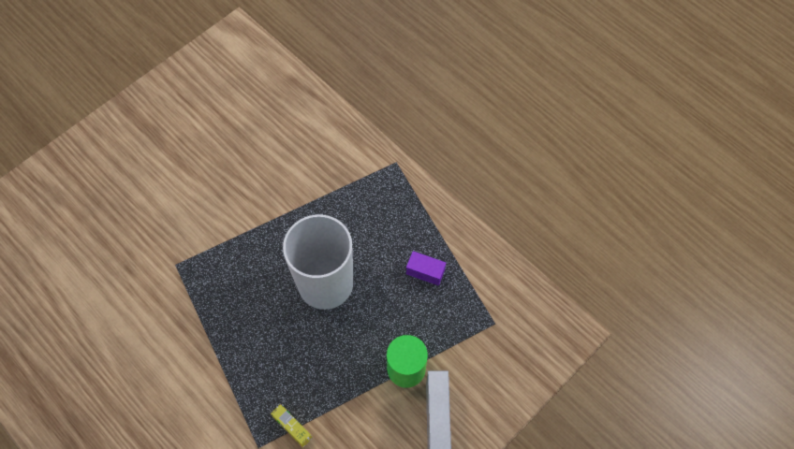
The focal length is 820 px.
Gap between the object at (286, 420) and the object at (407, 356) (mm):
115
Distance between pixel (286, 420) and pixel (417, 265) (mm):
248
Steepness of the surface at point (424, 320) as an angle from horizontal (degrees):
0
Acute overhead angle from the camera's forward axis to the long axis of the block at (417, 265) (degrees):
70
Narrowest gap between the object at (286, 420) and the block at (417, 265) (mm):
227
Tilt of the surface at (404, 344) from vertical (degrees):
90
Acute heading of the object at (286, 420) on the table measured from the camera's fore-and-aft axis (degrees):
47
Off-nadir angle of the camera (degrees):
25
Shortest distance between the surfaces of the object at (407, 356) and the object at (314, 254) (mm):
91
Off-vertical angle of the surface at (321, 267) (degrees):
90
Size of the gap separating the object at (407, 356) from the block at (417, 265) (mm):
93
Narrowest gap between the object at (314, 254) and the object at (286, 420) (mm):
129
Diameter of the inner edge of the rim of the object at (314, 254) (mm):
74
